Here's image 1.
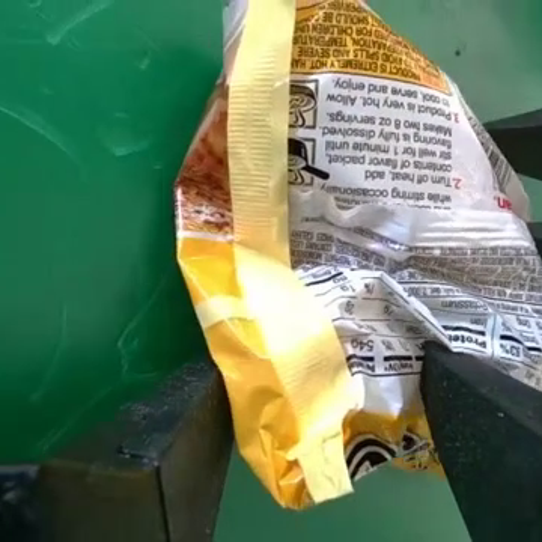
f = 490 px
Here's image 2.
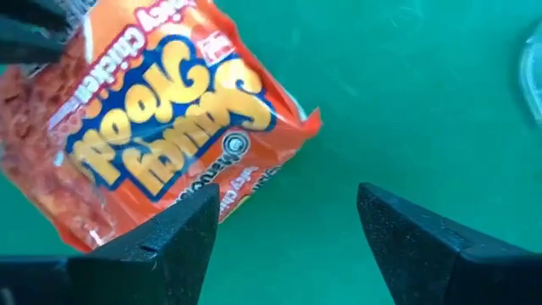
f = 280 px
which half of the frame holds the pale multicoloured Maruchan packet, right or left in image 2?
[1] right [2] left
2
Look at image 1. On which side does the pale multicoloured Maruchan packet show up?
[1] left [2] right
2
